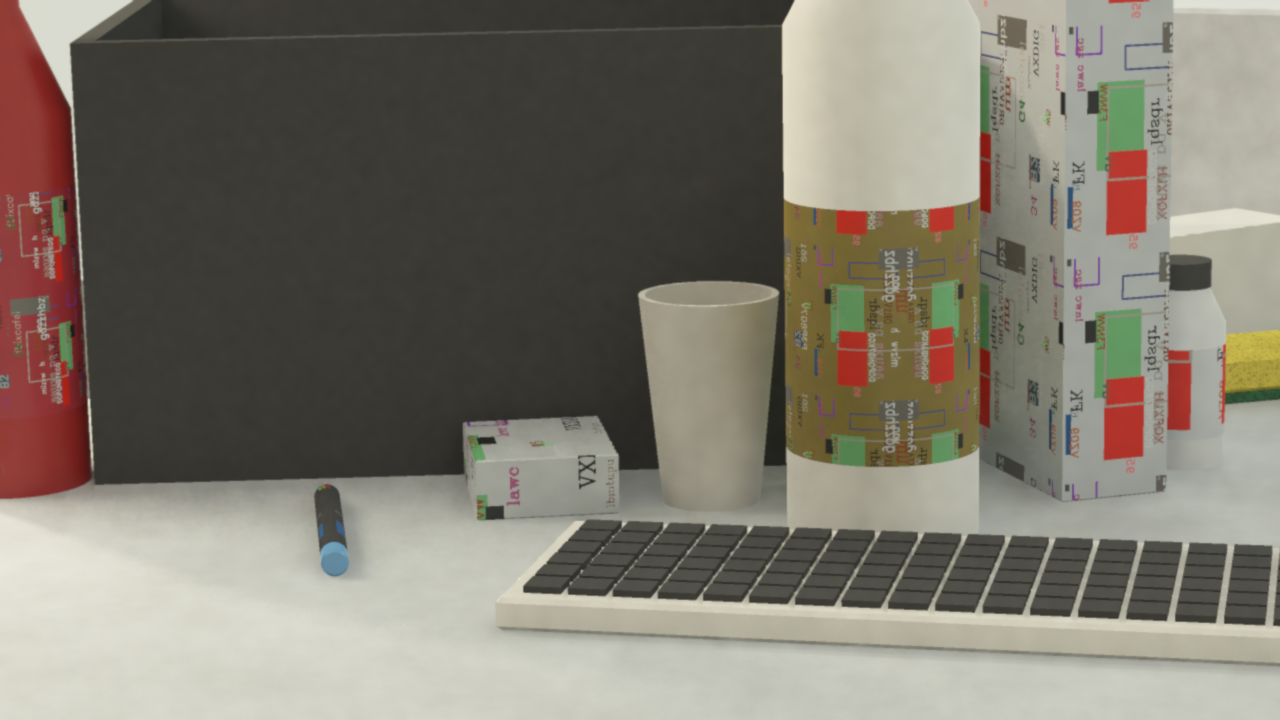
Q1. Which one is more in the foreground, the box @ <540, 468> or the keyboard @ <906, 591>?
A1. the keyboard

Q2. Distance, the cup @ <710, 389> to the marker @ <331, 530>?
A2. 19 cm

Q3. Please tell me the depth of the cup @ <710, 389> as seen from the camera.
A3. 143 cm

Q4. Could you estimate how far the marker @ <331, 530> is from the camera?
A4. 138 cm

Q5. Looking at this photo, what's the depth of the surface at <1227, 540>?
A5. 138 cm

